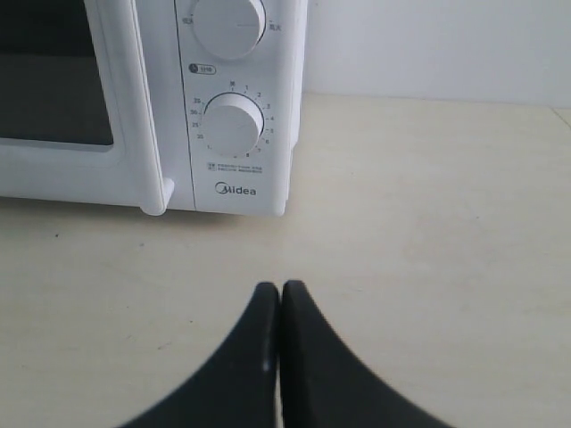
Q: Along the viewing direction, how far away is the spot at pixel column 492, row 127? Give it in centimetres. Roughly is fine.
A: I'd say 60 centimetres.
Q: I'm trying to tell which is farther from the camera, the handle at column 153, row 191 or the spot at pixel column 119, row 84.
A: Looks like the handle at column 153, row 191.
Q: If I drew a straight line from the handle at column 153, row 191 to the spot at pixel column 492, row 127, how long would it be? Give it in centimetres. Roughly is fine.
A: Looks like 47 centimetres.
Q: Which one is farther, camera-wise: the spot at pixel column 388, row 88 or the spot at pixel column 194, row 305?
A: The spot at pixel column 388, row 88, I'd say.
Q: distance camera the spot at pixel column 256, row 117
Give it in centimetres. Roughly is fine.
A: 32 centimetres, roughly.
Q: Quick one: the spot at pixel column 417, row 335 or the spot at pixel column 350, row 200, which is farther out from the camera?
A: It's the spot at pixel column 350, row 200.
